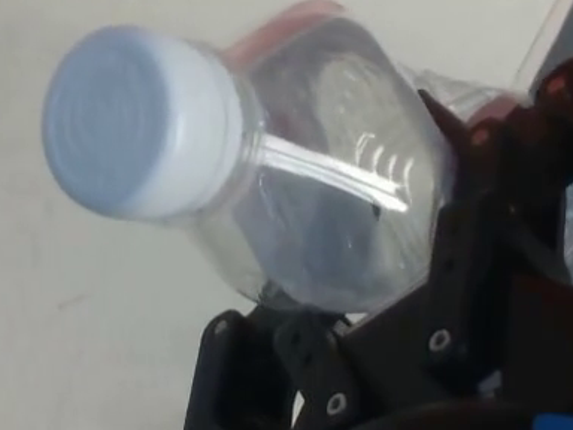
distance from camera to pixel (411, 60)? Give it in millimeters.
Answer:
Maybe 559 millimeters.
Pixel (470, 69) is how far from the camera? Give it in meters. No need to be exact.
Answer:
About 0.59 meters.
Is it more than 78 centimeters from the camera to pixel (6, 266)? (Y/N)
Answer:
N
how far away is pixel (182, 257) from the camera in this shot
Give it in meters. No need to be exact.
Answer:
I'd say 0.54 meters.
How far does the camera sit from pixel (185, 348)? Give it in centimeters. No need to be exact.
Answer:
Its depth is about 58 centimeters.
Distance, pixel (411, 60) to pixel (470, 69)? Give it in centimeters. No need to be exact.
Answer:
I get 5 centimeters.
